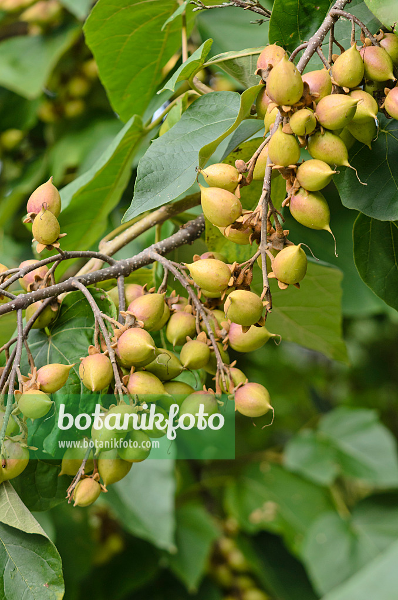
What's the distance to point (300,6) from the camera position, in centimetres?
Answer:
54 centimetres from the camera.
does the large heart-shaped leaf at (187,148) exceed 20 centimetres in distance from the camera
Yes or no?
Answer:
Yes.
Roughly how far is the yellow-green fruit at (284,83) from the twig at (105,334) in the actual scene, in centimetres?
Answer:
Looks like 19 centimetres.
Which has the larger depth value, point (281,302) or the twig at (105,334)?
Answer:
Point (281,302) is further.
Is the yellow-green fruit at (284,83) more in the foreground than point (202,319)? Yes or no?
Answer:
Yes.
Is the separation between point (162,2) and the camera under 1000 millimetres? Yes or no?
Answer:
Yes.
